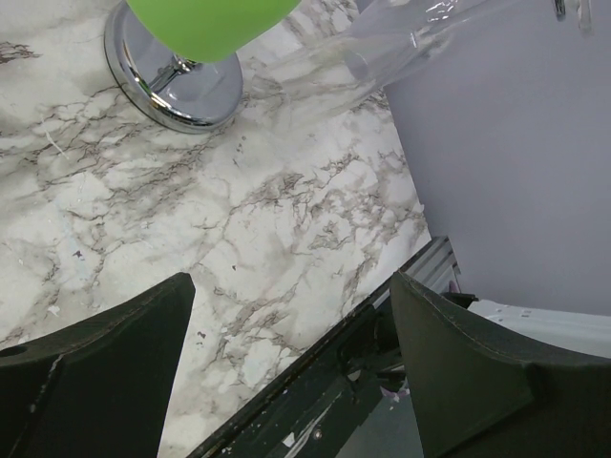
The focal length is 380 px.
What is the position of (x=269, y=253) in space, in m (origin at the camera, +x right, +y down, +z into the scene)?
(-0.047, 0.024, 0.453)

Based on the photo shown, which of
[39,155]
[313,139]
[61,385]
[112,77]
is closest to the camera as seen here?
[61,385]

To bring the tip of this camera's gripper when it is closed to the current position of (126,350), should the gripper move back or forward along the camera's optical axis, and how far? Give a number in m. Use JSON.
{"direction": "back", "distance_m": 0.055}

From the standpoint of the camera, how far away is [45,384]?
0.07 meters

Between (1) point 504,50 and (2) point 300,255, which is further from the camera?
(1) point 504,50

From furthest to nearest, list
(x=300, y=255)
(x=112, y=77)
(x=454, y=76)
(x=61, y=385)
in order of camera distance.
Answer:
(x=454, y=76), (x=300, y=255), (x=112, y=77), (x=61, y=385)

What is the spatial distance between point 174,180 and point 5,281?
0.16m

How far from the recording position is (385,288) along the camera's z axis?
611mm

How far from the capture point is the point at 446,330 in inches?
3.54

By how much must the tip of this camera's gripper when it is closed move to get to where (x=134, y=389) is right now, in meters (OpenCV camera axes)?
(-0.039, 0.022, -0.052)

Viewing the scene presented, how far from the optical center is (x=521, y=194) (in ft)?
2.19

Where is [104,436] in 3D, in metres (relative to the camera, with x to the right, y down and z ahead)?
(-0.046, 0.046, 0.084)

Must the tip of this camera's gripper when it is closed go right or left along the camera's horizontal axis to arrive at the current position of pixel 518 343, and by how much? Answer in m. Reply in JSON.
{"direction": "right", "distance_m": 0.051}

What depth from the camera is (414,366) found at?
11.7 centimetres

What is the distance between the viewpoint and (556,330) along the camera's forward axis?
0.39 meters

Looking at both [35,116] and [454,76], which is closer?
[35,116]

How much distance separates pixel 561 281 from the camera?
2.242 feet

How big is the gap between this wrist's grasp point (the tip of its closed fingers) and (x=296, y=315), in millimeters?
331

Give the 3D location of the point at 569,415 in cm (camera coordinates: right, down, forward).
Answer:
(3.7, 2.6, 5.3)

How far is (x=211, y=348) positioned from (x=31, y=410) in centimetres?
33.5

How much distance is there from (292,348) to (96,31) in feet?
1.28

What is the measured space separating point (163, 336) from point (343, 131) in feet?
1.72

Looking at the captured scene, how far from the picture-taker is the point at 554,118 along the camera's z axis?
0.59m

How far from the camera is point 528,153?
2.086 feet

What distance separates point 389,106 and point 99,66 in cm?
55.4

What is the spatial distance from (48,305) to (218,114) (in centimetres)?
24.3

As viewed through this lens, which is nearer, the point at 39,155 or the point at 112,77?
the point at 39,155
